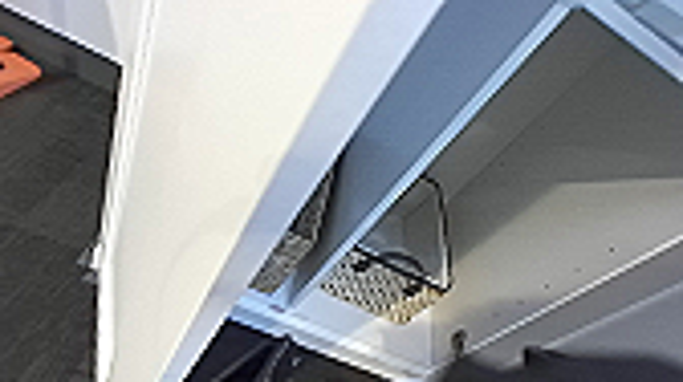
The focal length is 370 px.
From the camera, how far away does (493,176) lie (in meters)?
1.013

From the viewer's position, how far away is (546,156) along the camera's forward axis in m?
0.868

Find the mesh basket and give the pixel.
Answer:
[396, 270]

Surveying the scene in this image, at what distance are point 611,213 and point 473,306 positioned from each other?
0.354 metres

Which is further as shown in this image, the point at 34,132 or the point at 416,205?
the point at 416,205

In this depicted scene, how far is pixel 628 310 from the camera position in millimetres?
571

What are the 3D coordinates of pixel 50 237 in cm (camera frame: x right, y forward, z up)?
(-57.2, 72.6, -7.4)

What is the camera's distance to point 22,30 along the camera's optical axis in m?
0.943

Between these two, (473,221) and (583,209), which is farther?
(473,221)

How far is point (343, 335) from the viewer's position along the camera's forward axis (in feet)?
2.756

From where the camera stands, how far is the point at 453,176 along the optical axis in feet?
3.572

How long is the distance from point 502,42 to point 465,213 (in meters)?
0.704

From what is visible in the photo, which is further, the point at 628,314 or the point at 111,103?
the point at 111,103

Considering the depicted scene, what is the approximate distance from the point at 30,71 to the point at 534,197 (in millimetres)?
1303

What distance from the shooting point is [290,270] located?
0.725 metres

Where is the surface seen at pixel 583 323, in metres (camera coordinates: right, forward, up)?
(0.425, 0.624, -0.210)

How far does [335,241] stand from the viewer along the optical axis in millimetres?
683

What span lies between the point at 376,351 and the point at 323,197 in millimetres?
397
